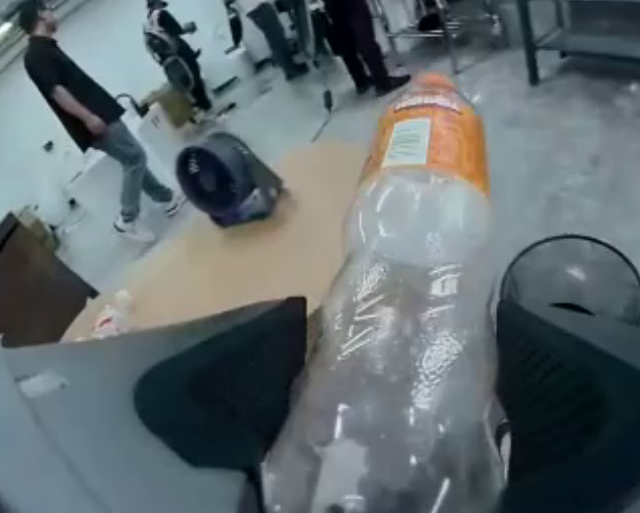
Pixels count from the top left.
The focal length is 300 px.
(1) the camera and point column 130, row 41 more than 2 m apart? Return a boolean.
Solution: true
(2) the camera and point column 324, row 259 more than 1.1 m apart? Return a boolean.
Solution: false
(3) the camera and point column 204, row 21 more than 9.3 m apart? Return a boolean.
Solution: false
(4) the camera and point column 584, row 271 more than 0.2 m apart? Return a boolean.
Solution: true
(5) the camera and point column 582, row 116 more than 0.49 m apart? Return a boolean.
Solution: true
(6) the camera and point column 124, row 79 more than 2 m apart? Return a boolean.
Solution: true
